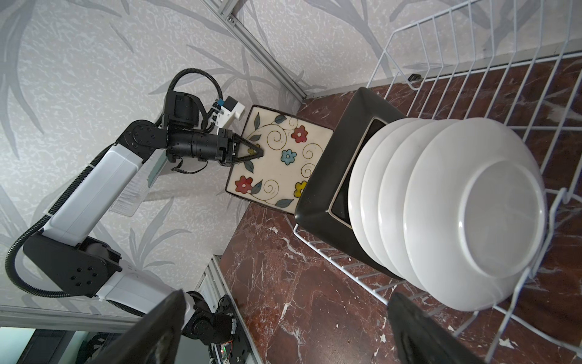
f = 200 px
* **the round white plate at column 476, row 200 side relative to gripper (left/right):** right
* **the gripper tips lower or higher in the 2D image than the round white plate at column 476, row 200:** lower
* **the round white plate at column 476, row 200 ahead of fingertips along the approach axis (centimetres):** 10.6
